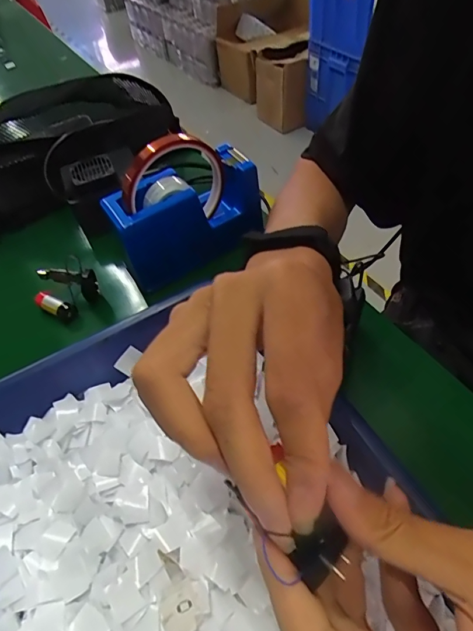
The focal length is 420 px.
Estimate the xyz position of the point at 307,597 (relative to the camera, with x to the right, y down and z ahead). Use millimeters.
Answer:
(23, 92, 136)

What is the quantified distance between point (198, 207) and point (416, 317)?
0.221 m

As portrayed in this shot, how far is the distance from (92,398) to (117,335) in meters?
0.050

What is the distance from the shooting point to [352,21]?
1.527 meters

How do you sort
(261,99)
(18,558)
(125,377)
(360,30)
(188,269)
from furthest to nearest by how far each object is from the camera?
(261,99) > (360,30) > (188,269) > (125,377) > (18,558)

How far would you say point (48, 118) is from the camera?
0.478m

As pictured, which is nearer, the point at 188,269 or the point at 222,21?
the point at 188,269

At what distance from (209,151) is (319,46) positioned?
5.728ft

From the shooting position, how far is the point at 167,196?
0.333m

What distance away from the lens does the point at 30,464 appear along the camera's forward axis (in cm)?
27.9

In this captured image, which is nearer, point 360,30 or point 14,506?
point 14,506

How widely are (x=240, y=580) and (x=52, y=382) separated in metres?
0.181

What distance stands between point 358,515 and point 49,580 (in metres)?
0.192

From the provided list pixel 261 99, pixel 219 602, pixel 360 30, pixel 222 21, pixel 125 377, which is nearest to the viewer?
pixel 219 602

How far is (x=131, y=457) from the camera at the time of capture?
268mm

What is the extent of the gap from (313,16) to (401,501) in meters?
1.967

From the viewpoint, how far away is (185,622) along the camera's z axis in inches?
8.27

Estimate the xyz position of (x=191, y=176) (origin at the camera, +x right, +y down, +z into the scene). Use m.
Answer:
(-0.049, -0.152, 0.453)

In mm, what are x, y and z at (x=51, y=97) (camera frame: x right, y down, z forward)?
(-215, -252, 482)

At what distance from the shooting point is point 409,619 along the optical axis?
15.5cm

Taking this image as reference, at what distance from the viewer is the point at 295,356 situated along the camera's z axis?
0.468ft

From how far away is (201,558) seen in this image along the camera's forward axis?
226mm

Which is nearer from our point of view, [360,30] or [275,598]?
[275,598]
